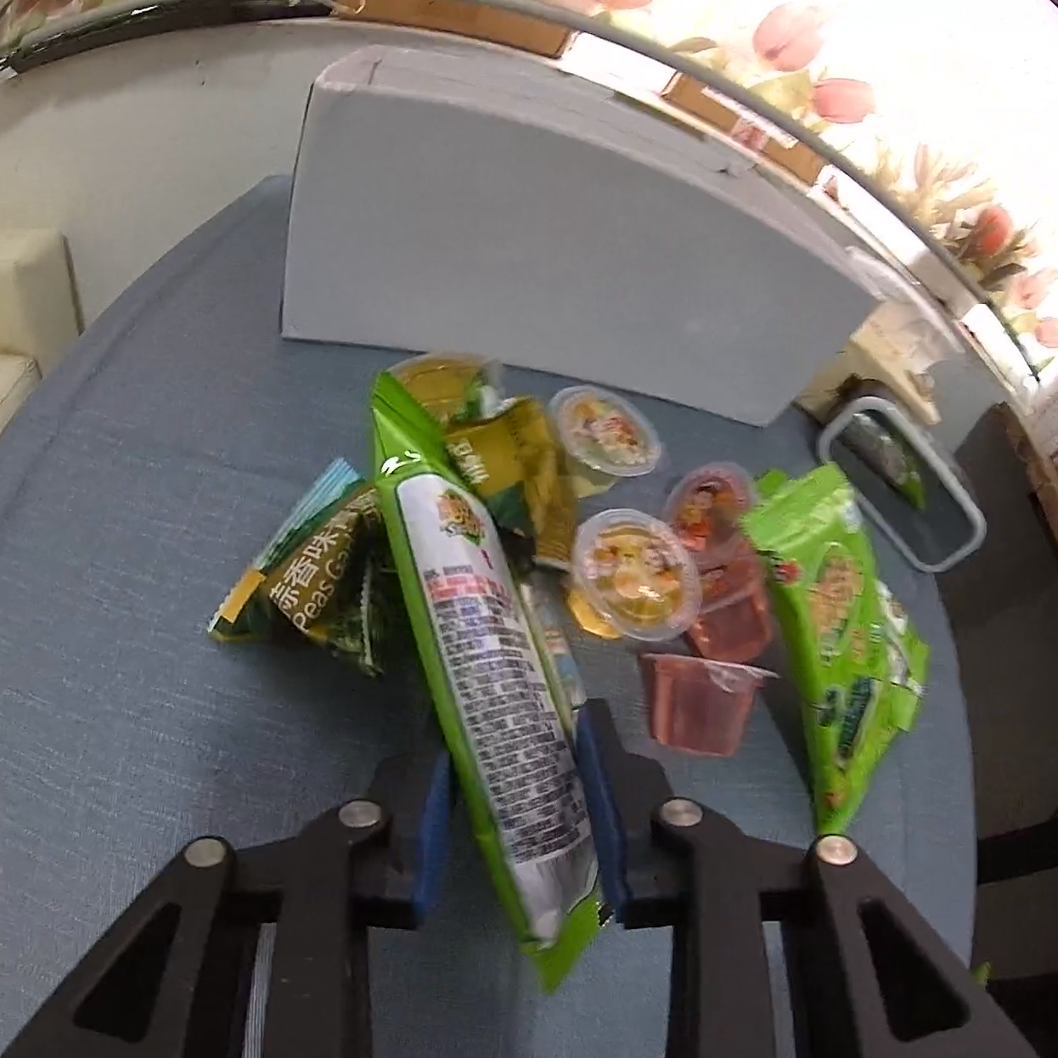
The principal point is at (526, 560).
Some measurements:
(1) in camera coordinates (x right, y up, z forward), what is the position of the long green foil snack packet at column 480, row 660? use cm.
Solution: (-0.9, -1.7, 10.9)
